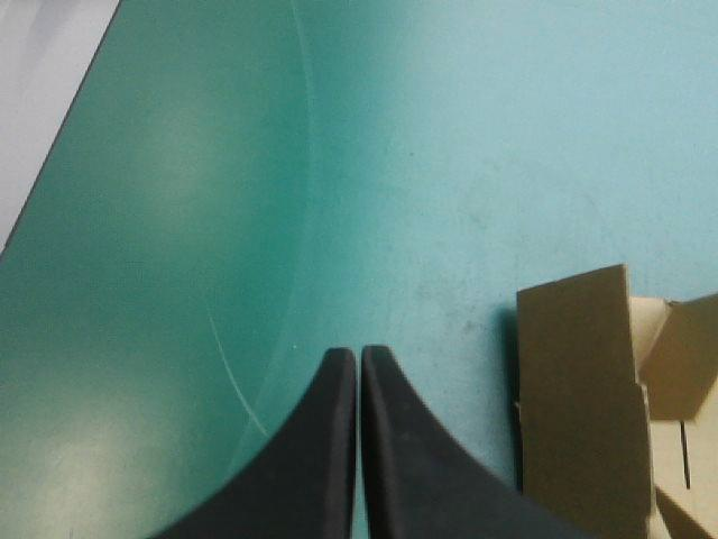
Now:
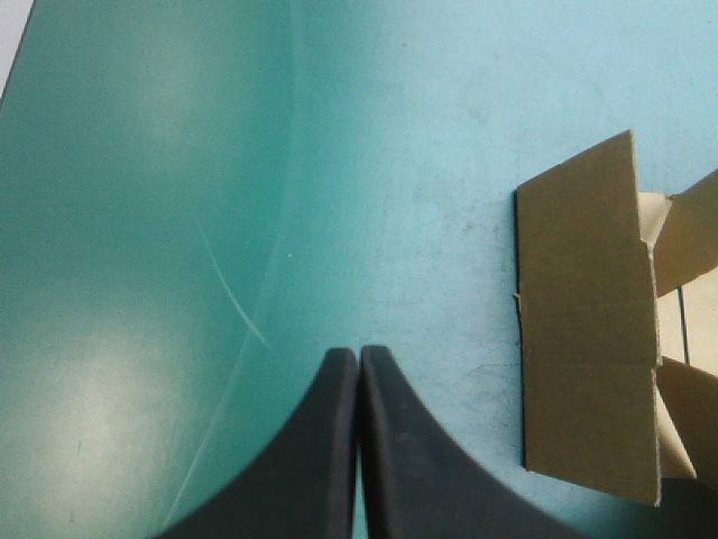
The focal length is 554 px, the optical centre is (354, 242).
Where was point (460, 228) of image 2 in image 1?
[461, 327]
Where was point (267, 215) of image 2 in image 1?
[275, 305]
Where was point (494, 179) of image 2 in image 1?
[494, 281]
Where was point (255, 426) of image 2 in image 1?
hidden
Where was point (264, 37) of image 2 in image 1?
[283, 141]
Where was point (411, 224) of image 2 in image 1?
[413, 320]
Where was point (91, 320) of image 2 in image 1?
[95, 403]
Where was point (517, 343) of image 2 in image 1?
[516, 447]
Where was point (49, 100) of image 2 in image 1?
[80, 190]
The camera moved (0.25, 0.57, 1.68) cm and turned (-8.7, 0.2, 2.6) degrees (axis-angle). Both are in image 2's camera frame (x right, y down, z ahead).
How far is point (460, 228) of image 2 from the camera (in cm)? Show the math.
Match in image 1: (461, 327)
Lens distortion: small
Corrected for the turn = (461, 327) rotated by (8.7, -0.2, -2.6) degrees = (460, 237)
Parallax in y = 237 - 228 = 9 px, too small to triangulate
Depth ≈ 36.8 cm
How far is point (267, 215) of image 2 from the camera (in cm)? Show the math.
Match in image 1: (275, 305)
Lens distortion: small
Corrected for the turn = (275, 305) rotated by (8.7, -0.2, -2.6) degrees = (275, 224)
Parallax in y = 224 - 215 = 9 px, too small to triangulate
Depth ≈ 36.3 cm
